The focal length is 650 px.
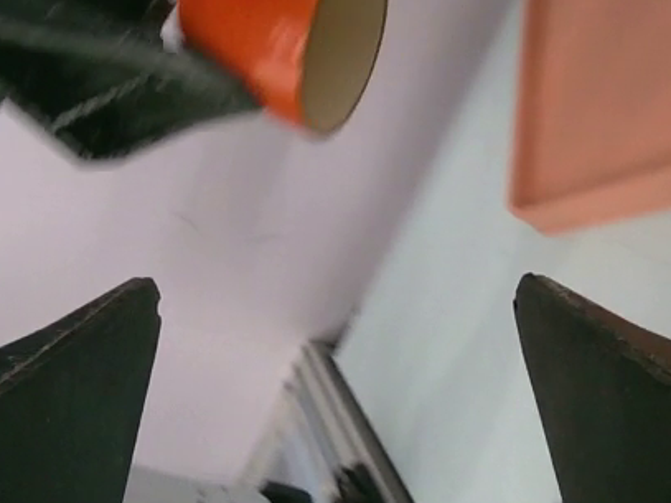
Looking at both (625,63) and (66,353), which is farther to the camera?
(625,63)

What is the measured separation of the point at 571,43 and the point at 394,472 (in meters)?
0.441

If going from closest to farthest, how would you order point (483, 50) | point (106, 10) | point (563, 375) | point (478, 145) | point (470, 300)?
point (563, 375) → point (106, 10) → point (470, 300) → point (478, 145) → point (483, 50)

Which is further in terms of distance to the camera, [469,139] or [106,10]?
[469,139]

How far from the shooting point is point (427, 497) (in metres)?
0.599

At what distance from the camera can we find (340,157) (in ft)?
2.484

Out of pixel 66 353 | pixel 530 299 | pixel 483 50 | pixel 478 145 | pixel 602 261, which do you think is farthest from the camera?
pixel 483 50

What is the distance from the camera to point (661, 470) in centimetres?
8.5

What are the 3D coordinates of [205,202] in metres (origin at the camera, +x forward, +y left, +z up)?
(0.727, 0.149, 0.058)

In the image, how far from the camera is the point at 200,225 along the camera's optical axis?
2.425 ft

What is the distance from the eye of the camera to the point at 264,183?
0.741 m

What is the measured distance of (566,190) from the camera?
1.735 ft

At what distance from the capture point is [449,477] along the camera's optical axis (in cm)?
58.2

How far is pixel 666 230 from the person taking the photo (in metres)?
0.457

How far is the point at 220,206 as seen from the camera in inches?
28.99

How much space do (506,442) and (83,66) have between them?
0.446 m

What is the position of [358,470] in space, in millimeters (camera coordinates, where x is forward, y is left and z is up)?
(687, -22, -226)

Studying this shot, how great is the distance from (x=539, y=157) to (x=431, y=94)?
23.1 cm

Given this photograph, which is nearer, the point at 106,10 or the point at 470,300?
the point at 106,10

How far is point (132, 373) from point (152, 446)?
803 mm

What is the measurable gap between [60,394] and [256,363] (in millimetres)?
778

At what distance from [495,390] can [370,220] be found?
314mm

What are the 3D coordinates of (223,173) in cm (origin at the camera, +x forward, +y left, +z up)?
(71.8, 12.7, 8.9)
